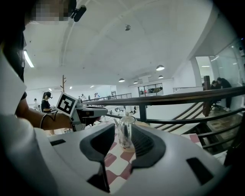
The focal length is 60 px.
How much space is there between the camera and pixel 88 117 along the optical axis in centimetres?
19.4

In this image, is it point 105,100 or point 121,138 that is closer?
point 121,138

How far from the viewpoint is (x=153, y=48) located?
242.6 cm

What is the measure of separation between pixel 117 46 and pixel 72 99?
3.47m

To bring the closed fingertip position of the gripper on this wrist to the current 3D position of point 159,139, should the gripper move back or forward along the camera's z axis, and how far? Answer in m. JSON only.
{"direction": "back", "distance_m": 0.053}

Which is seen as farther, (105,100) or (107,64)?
(107,64)

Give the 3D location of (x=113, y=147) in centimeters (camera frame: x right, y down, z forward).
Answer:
(-6.6, 34.4, 31.8)

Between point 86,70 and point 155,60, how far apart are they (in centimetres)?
505.4

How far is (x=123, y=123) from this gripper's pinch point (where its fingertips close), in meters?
0.22

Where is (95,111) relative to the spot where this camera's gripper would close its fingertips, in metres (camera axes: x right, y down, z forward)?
(-0.096, 0.001, 0.099)

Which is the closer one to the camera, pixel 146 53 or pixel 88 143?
pixel 88 143

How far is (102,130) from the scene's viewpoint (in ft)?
0.26

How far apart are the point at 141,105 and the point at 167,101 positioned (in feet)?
0.76

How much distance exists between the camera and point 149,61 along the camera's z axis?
3.62 m

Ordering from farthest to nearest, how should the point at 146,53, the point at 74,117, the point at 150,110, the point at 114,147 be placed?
1. the point at 146,53
2. the point at 150,110
3. the point at 114,147
4. the point at 74,117

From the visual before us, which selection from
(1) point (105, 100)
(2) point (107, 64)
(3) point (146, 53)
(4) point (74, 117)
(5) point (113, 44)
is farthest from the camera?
(2) point (107, 64)

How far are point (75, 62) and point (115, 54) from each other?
2548 millimetres

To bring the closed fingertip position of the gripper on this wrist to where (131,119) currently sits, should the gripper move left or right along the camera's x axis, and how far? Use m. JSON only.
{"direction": "right", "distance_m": 0.056}

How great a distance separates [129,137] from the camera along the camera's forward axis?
278mm

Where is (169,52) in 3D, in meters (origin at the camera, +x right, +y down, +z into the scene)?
(2.798, -2.671, 2.375)

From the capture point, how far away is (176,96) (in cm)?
33.6

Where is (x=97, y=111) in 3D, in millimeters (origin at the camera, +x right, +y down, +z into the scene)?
(-99, 57, 210)

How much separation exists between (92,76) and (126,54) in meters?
3.23

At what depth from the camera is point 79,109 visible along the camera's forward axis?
17.4 centimetres

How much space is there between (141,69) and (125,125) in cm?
552.8

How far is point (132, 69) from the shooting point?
15.660ft

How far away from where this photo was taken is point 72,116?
14.8 centimetres
